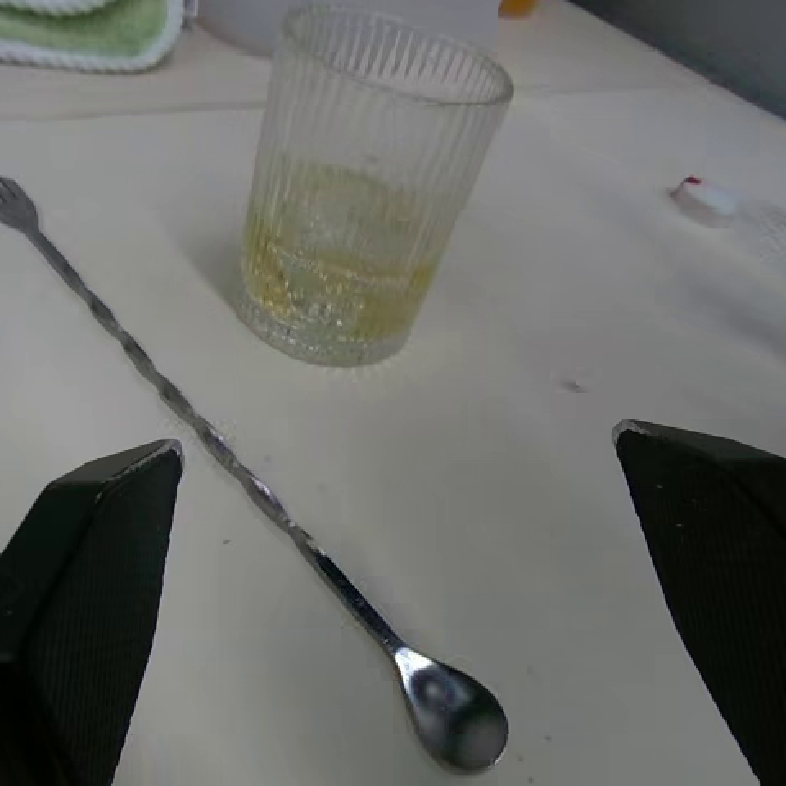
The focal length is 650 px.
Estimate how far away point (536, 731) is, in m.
0.153
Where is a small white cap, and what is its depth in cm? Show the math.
Location: (713, 205)
Endpoints: (673, 190), (735, 214)
Size in the image = √((735 − 673)² + (214 − 190)²) = 66 px
True size ≈ 3.9 cm
Distance from the camera = focal length × true size ÷ size in the image = 650 × 3.9 ÷ 66 = 38.4 cm
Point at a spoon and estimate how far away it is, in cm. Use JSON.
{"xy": [459, 719], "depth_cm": 14.9}
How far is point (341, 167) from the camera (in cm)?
17.1
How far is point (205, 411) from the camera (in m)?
0.200
